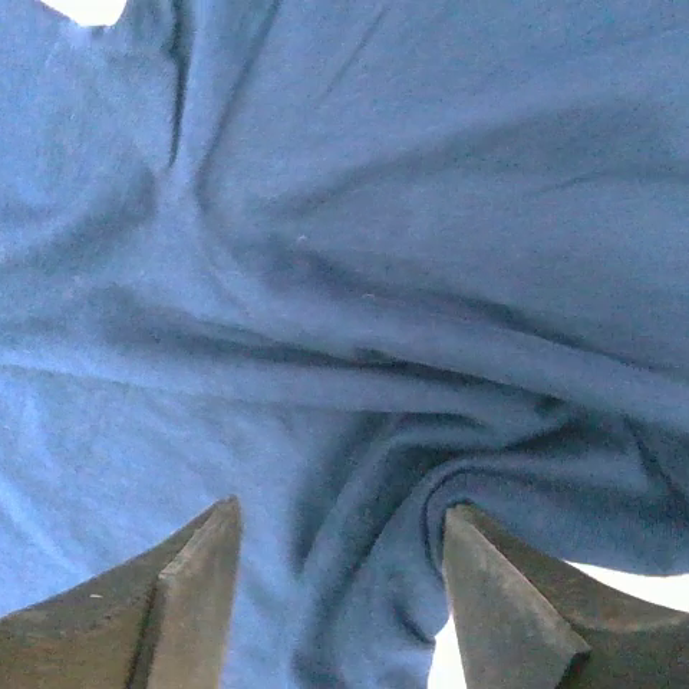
In 3D, how far are the fingertips from the garment at column 340, row 261 in metres? Answer in JSON.
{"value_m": 0.061}
